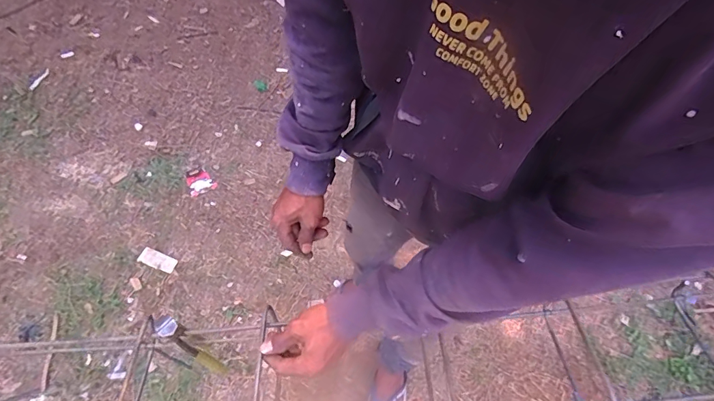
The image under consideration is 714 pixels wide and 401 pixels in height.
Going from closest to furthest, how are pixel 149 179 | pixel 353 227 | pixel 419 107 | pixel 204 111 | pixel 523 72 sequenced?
pixel 523 72 < pixel 419 107 < pixel 353 227 < pixel 149 179 < pixel 204 111

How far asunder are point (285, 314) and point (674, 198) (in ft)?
3.783

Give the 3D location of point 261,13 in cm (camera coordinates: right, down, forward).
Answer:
(-48.4, -94.6, 207.8)

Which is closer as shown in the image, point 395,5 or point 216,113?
point 395,5

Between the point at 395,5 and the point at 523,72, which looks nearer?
the point at 523,72

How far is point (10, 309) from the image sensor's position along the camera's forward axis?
1.211 metres

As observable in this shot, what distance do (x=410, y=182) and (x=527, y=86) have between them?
0.263 meters

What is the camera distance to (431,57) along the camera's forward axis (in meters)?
0.314

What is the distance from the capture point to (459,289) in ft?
1.257

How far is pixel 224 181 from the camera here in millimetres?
1499

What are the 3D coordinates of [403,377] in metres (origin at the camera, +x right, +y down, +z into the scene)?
(0.130, 0.491, 1.141)

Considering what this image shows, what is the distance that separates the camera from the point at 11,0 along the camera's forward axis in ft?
6.227

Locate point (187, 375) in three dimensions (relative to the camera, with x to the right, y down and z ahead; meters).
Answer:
(-0.481, 0.496, 1.167)

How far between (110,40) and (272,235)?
1.271 meters

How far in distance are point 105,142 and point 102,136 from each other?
0.033 metres

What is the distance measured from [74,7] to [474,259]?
7.578 feet

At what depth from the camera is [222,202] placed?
4.765 ft

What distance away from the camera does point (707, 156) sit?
0.762 feet

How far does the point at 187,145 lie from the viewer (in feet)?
5.192

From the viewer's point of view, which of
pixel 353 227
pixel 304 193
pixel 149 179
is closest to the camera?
pixel 304 193

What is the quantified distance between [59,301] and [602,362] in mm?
1652

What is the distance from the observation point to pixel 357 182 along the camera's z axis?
75.3cm
